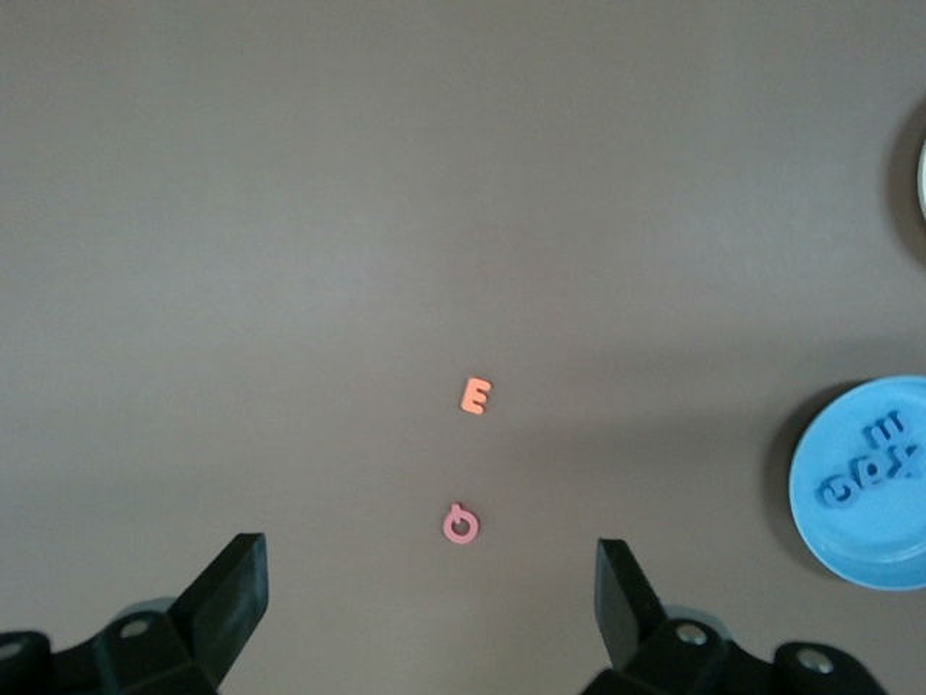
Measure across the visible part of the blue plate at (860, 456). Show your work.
Real size ≈ 18.2 cm
Edges: (857, 388), (857, 582)
Size in pixels = 582 − 388 = 194 px
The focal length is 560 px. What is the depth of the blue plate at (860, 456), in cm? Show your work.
Distance from the camera = focal length × real size ÷ size in pixels = 560 × 18.2 ÷ 194 = 52.5 cm
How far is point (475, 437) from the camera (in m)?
0.536
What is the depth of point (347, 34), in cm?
50.8
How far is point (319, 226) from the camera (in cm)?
52.3
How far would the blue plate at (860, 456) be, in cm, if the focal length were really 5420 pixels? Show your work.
Distance from the camera = focal length × real size ÷ size in pixels = 5420 × 18.2 ÷ 194 = 508.5 cm
